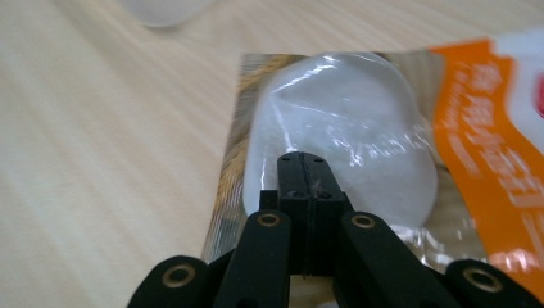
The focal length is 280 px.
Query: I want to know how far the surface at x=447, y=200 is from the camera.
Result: 4.6 inches
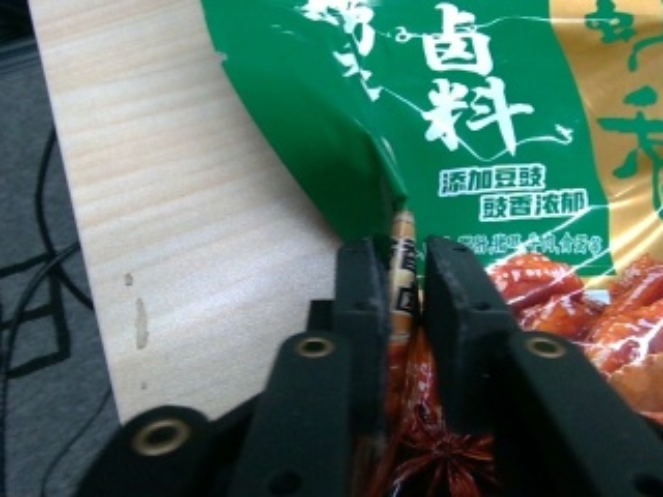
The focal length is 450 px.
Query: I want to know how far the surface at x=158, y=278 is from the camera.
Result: 4.6 inches
